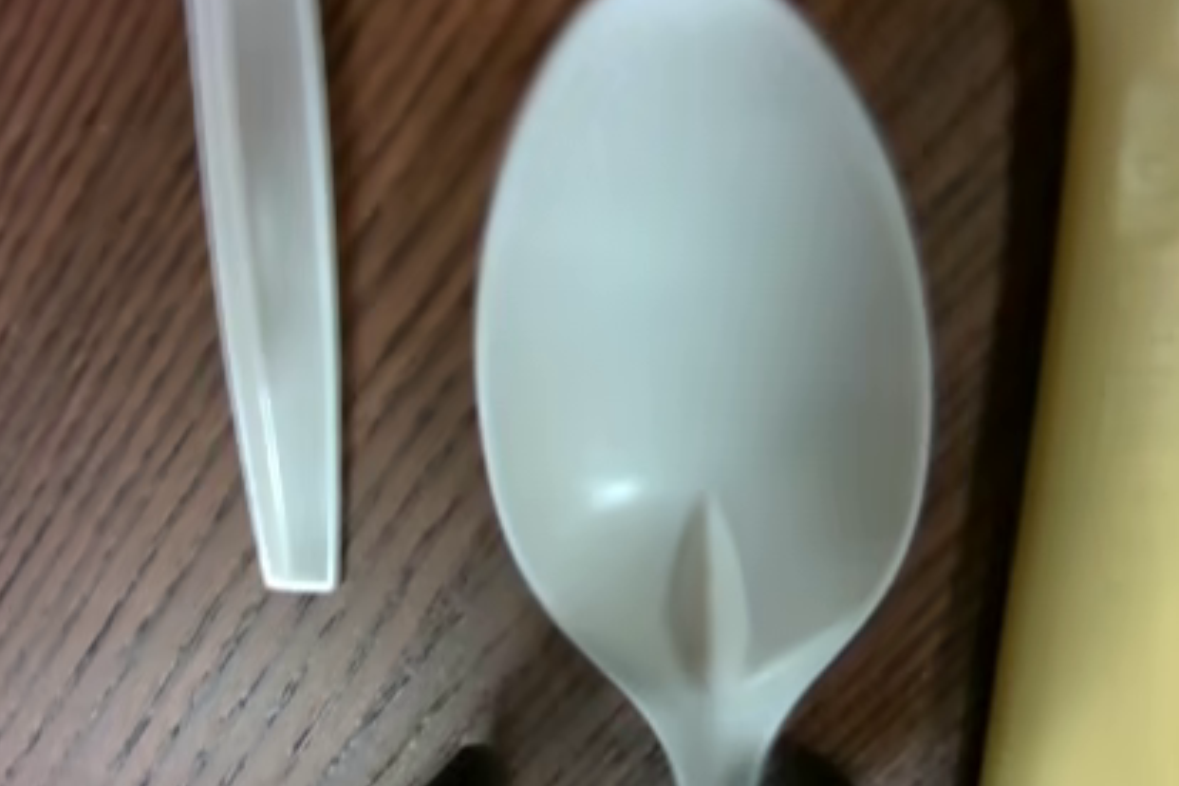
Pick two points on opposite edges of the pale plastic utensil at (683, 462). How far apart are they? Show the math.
True size ~ 4.1 cm
Edge pixels: (488, 462), (924, 462)
Size in pixels = 924 - 488 = 436 px
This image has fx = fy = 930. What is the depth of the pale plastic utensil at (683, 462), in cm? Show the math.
Depth = focal length * true size / size in pixels = 930 * 4.1 / 436 = 8.7 cm
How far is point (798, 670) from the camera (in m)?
0.092
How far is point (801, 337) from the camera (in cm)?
8.3
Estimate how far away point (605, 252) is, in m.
0.083
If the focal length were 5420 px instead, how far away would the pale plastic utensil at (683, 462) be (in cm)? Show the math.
Depth = focal length * true size / size in pixels = 5420 * 4.1 / 436 = 51.0 cm
